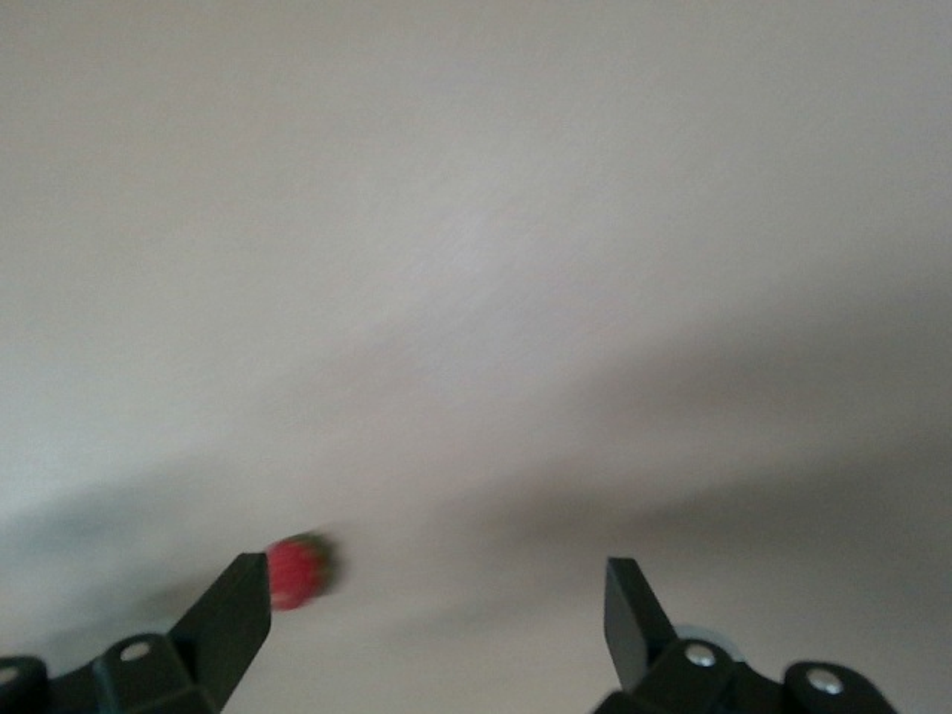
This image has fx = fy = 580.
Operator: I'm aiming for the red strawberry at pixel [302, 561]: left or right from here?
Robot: left
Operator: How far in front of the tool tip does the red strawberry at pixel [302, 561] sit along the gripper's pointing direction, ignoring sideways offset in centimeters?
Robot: 10.4
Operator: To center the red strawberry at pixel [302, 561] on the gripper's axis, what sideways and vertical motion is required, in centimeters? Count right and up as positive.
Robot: [-7.2, -4.9]
